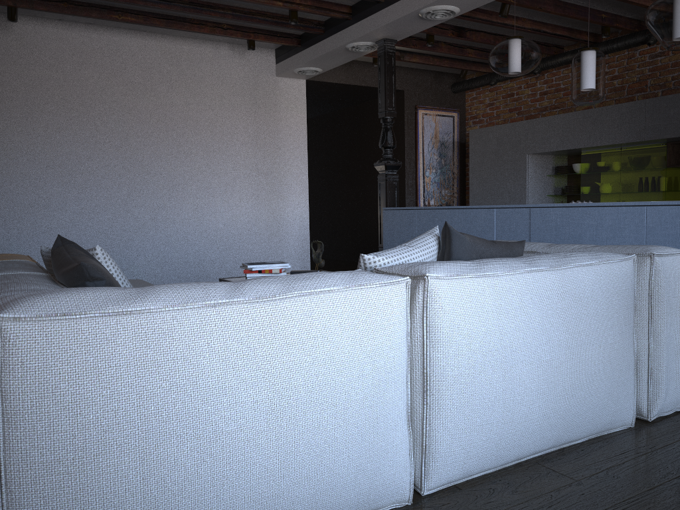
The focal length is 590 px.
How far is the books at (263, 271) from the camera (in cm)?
372.3
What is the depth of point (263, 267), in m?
3.735
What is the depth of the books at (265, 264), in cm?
374.0
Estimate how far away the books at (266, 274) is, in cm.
374.8
